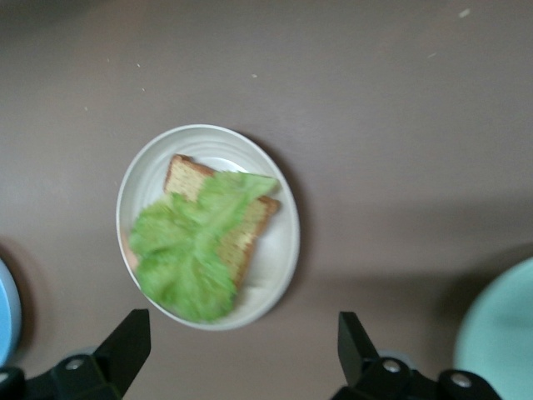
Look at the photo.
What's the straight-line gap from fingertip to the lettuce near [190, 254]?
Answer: 0.158 m.
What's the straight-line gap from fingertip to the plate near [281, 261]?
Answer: 0.145 m.
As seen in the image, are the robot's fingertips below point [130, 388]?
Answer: No.
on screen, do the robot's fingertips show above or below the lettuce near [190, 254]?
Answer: Below.
